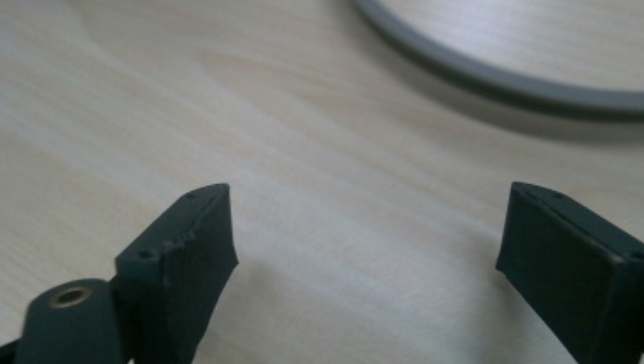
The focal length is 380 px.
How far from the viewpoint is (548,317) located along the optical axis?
0.245ft

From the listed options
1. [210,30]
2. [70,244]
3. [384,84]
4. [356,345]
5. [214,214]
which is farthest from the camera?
[210,30]

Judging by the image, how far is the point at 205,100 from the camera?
0.484 feet

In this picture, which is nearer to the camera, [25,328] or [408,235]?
[25,328]

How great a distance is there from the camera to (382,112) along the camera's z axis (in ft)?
0.453

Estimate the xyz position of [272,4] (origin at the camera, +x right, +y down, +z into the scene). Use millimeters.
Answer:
(-23, -81, 173)

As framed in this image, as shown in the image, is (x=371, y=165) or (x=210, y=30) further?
(x=210, y=30)

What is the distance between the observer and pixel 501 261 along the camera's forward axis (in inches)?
4.19

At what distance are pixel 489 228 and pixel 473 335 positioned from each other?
32mm

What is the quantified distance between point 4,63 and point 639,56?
0.261m

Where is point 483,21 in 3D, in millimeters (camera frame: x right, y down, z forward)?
(68, -68, 157)

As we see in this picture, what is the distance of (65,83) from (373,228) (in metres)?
0.140

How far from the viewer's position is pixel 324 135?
13.5cm

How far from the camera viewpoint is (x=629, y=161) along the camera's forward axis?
0.393 feet

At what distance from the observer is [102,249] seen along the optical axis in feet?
0.395

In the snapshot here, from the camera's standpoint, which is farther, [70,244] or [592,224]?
[70,244]

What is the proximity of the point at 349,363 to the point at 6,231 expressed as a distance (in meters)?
0.117

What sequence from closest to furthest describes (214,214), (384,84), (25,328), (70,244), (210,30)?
(25,328)
(214,214)
(70,244)
(384,84)
(210,30)

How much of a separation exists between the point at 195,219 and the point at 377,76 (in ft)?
0.322

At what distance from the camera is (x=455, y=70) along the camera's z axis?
12.6 centimetres

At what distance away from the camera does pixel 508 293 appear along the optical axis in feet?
0.340

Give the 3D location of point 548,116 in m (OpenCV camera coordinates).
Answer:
(0.080, -0.023, 0.131)
